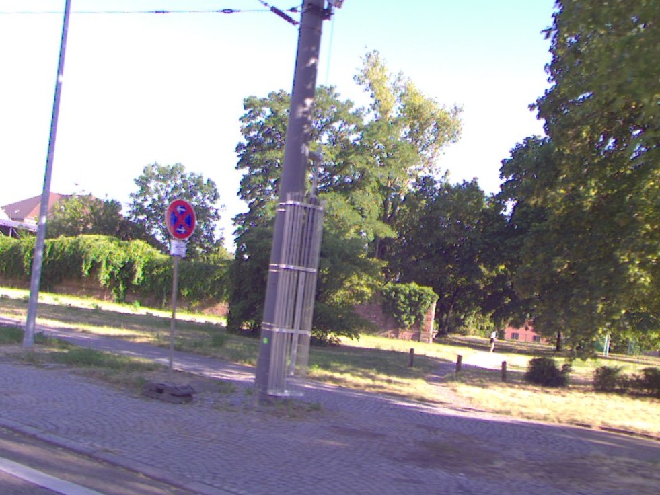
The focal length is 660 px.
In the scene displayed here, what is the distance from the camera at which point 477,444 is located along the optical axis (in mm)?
8965

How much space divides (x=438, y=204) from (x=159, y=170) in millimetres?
25448

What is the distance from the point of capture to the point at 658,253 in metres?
13.5

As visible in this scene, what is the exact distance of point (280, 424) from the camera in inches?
347

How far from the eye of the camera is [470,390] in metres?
14.6

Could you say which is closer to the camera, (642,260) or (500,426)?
(500,426)

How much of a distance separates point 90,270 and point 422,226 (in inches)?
1023

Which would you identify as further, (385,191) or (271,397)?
(385,191)

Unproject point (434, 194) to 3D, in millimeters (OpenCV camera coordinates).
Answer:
(8745, -4207, 55353)

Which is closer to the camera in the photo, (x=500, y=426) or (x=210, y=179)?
(x=500, y=426)

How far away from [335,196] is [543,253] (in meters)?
30.0

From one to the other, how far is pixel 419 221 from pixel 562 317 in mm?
37637

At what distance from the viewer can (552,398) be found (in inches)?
562

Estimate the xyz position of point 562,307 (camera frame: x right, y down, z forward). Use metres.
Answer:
(5.67, 1.38, 15.84)

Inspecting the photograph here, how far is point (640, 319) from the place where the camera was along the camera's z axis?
148 ft

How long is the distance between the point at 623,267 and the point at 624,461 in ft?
24.4

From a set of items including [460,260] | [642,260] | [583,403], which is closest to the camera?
[583,403]

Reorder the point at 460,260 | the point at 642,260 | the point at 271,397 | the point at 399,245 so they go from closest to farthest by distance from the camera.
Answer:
the point at 271,397 < the point at 642,260 < the point at 460,260 < the point at 399,245

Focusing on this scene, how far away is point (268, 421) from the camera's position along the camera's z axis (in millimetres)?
8965

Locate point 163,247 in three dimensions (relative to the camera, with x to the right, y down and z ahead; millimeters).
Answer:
(-14554, 85, 59235)

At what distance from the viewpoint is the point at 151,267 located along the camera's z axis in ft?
165

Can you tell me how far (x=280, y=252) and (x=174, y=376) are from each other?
3550 mm

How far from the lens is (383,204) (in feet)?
185
